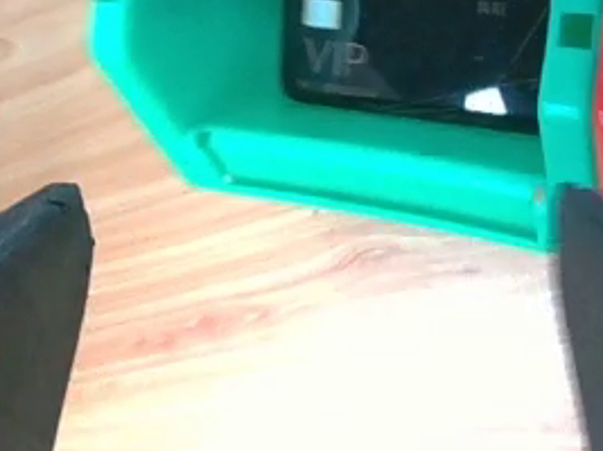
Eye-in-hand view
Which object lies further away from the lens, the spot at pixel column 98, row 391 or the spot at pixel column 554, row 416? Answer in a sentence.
Between the spot at pixel column 554, row 416 and the spot at pixel column 98, row 391, the one that lies farther from the camera is the spot at pixel column 98, row 391.
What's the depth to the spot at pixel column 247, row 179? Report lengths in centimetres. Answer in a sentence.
Measured from the camera, the spot at pixel column 247, row 179 is 26.8 centimeters away.
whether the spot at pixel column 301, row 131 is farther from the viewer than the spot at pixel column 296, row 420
nope
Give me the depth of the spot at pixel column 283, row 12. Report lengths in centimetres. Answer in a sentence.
The spot at pixel column 283, row 12 sits 28.9 centimeters from the camera.
